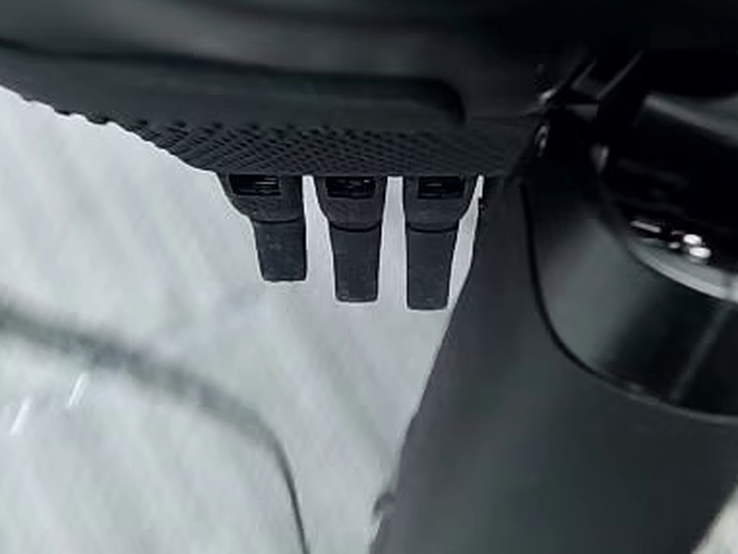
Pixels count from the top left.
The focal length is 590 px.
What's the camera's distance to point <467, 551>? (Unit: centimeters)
8.5 centimeters
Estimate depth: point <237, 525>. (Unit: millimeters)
455 millimeters
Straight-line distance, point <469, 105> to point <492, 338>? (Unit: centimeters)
2.8 centimeters
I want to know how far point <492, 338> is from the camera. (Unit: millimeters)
72 millimeters
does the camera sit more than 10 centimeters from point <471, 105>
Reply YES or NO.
NO
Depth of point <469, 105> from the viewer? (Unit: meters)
0.061 meters
